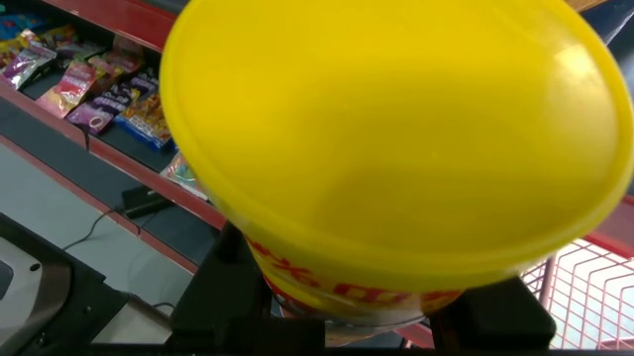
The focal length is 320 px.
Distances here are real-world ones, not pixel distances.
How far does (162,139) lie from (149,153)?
4.5cm

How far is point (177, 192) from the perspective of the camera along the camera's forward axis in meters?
0.693

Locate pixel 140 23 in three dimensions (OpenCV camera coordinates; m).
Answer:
(-0.177, -0.159, 0.329)

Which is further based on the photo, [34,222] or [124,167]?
[34,222]

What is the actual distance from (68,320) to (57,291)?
2.8cm

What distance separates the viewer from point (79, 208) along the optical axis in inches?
46.94

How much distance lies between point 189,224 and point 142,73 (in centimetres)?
48.5

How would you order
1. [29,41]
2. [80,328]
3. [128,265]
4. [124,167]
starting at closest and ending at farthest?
[80,328]
[124,167]
[29,41]
[128,265]

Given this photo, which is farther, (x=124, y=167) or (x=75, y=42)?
(x=75, y=42)

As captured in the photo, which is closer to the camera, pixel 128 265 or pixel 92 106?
pixel 92 106

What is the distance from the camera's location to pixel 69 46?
947 mm

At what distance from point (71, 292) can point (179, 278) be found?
2.821ft

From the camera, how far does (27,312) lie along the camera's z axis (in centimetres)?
26.5

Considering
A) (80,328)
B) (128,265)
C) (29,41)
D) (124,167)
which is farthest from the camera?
(128,265)

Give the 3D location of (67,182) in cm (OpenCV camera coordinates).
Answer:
(-90.3, 1.4, 118.5)

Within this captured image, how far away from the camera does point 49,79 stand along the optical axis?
887 millimetres

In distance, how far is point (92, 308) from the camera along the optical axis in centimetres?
28.9

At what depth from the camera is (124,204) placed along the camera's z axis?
1075mm

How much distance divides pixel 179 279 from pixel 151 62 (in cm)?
69.3

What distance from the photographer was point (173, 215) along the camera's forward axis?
109.3cm

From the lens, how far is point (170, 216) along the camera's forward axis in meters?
1.092

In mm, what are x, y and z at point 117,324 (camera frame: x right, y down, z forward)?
(-162, 121, 266)

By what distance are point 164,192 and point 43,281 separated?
0.443 metres
